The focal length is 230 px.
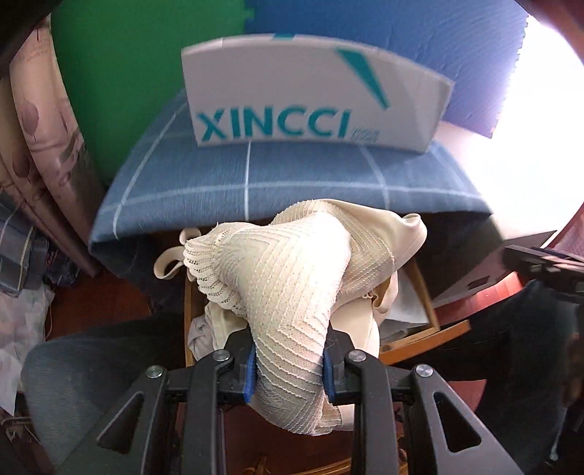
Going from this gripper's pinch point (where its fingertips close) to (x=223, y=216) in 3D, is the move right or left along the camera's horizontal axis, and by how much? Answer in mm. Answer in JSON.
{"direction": "left", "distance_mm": 53}

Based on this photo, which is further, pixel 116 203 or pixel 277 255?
pixel 116 203

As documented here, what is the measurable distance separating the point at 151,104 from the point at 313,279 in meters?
0.641

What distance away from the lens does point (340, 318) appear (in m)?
0.134

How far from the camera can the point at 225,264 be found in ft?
0.348

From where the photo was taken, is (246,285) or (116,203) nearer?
(246,285)

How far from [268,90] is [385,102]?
4.70 inches

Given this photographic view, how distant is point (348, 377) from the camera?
71 mm

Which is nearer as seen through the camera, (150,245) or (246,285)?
(246,285)

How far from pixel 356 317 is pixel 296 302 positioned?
0.227 feet

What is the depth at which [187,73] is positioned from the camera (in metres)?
0.144

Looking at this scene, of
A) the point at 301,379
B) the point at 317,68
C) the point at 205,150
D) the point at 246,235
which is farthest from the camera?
the point at 205,150

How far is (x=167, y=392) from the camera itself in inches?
2.38

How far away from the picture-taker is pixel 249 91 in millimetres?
171

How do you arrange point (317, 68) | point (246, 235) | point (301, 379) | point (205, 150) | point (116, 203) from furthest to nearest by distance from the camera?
point (205, 150)
point (116, 203)
point (317, 68)
point (246, 235)
point (301, 379)

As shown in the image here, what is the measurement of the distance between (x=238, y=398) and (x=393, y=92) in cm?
26.7

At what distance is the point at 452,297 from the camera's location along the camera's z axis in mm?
525

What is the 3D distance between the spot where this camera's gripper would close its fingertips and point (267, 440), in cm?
57.7

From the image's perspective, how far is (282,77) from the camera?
0.525 ft

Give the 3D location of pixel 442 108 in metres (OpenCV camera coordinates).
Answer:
(0.183, -0.169, 0.178)

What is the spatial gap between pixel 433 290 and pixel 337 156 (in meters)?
0.383

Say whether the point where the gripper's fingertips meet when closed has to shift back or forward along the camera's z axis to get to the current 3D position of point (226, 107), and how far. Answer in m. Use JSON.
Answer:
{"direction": "forward", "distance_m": 0.053}

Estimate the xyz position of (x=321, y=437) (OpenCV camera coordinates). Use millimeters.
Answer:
(92, 511, 455)

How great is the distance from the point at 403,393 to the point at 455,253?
392 mm

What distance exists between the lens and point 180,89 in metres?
0.416

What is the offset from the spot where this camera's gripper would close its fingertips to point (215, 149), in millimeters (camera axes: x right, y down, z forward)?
(-81, -149, 94)

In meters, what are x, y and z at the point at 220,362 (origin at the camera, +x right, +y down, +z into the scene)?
(-0.025, 0.041, 0.074)
